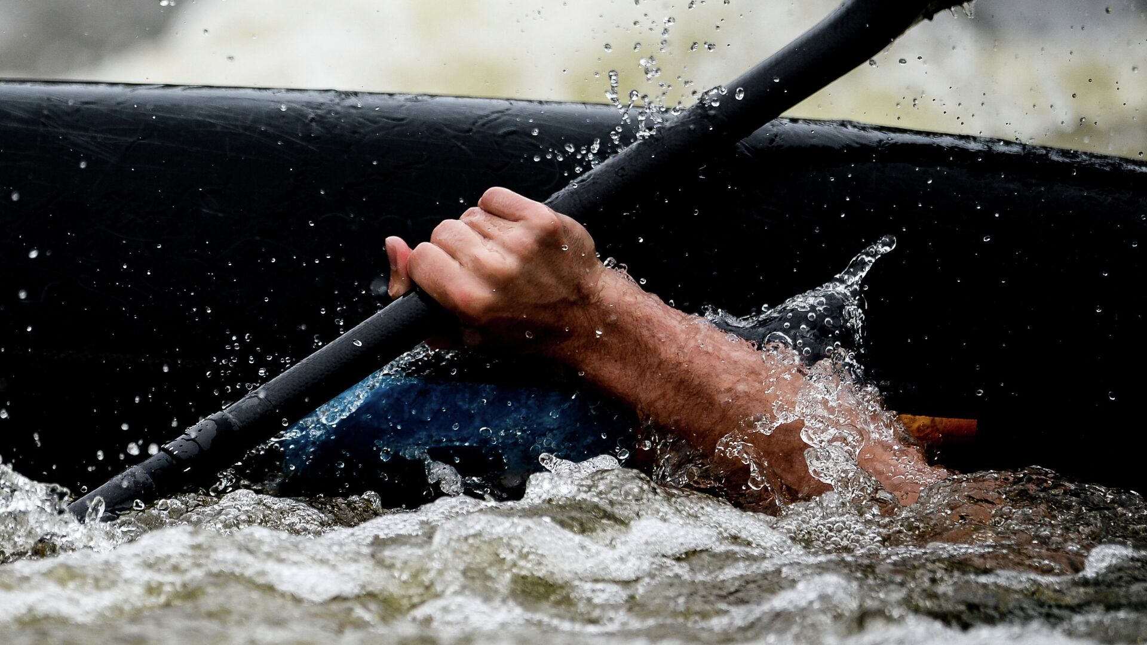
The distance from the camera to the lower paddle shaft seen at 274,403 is 86 cm.
